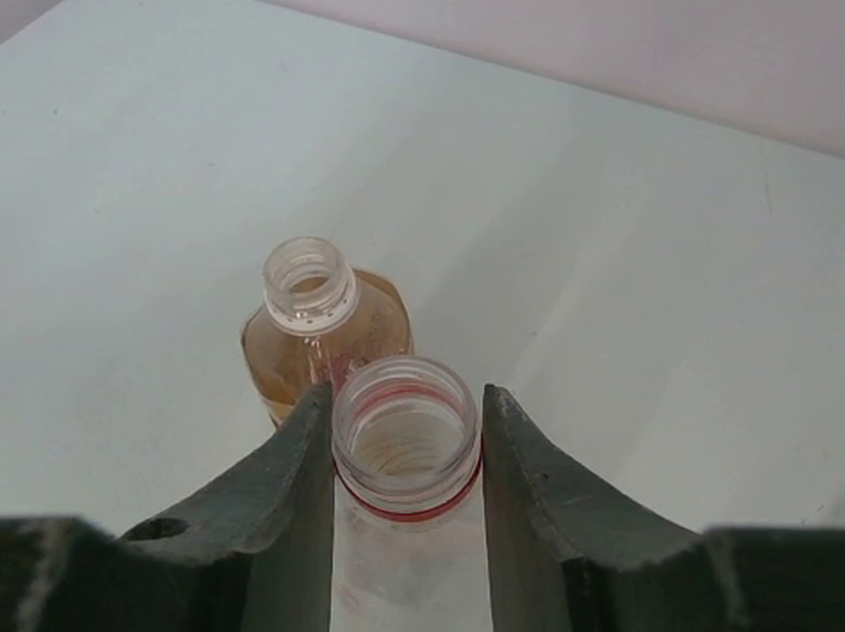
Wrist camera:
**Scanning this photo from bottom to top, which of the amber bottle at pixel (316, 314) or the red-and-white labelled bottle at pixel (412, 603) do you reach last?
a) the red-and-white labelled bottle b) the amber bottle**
b

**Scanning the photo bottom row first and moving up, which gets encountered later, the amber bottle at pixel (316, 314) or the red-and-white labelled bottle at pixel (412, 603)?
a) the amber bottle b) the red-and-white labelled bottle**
a

